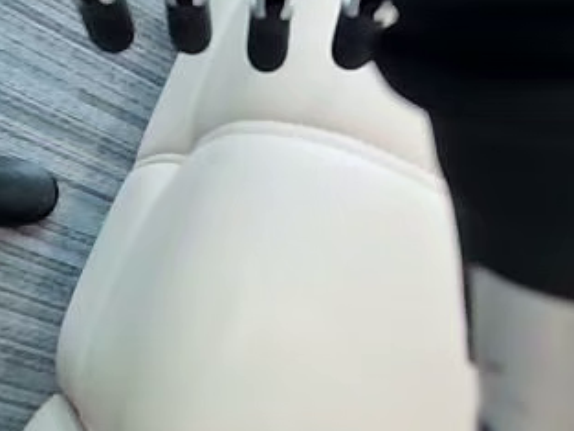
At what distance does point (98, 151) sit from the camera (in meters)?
0.561

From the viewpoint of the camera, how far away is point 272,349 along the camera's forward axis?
0.242 metres

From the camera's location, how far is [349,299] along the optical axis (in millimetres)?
246

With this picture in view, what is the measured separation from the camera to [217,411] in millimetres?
242

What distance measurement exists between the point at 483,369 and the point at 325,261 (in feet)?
0.566

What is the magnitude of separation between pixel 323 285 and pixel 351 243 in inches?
0.87

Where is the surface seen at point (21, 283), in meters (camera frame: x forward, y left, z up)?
(0.537, 0.259, -0.065)

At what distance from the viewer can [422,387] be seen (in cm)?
25.6

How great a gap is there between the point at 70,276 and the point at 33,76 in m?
0.203

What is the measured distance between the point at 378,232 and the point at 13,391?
1.468ft

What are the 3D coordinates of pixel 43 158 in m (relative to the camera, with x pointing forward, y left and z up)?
(0.539, 0.243, 0.057)

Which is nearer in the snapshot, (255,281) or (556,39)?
(556,39)

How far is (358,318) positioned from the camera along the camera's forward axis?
246 millimetres

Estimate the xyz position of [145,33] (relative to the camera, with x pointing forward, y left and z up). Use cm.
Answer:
(57.2, 15.2, 19.5)

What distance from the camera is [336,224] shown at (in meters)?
0.249

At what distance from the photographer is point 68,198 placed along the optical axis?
0.553 m

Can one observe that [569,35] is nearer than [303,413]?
Yes

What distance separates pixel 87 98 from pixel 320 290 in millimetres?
406

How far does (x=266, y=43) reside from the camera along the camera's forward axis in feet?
0.532

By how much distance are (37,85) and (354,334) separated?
0.434m

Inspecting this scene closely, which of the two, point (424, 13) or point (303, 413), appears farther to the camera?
point (303, 413)
